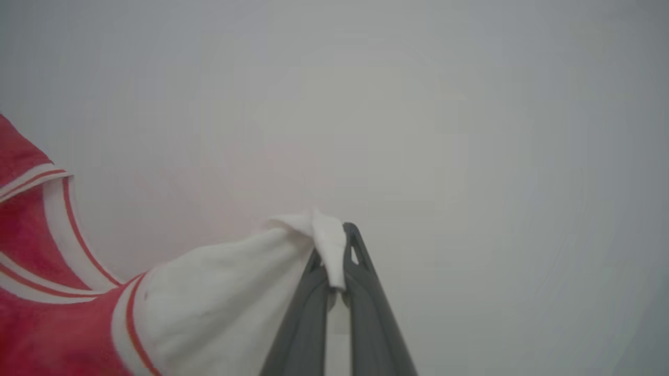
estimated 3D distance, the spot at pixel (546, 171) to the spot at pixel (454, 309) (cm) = 23.2
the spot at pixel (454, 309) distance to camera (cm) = 37.3
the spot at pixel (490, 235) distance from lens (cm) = 36.0
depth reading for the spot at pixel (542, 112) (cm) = 34.8
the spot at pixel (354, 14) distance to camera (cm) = 36.1
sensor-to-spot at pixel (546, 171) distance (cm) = 35.0
